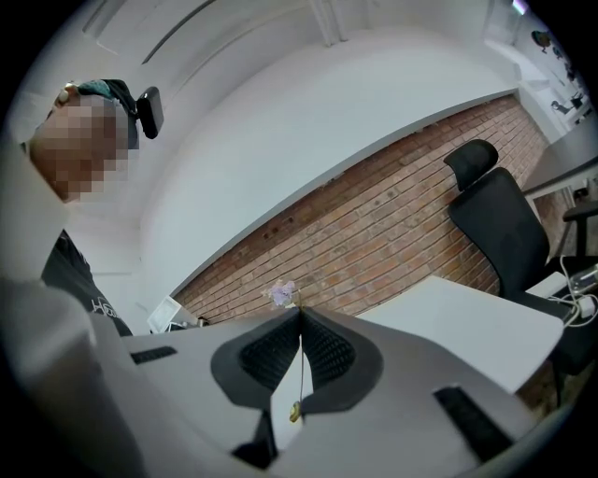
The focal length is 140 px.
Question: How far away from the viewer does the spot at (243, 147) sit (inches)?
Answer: Approx. 31.3 in

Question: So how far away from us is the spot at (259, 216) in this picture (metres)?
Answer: Approx. 0.702 m

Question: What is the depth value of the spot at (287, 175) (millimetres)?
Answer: Approx. 662 mm

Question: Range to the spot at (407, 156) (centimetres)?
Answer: Approx. 58.0 cm

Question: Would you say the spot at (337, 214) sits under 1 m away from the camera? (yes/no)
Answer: Yes

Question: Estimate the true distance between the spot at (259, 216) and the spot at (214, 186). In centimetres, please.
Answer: Approx. 49.2 cm

